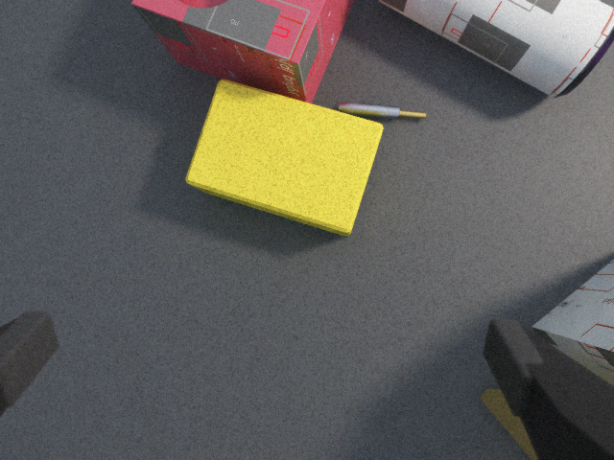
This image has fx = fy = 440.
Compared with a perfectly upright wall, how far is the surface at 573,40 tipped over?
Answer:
about 64°
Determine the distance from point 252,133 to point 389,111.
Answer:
about 0.091 meters
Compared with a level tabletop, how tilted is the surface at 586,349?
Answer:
about 90°
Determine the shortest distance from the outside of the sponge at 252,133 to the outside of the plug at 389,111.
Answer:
about 0.011 meters
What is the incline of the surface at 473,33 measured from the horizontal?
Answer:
about 71°
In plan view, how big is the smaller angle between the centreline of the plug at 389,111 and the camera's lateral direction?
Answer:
about 8°
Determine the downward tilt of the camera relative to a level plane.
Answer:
about 83°
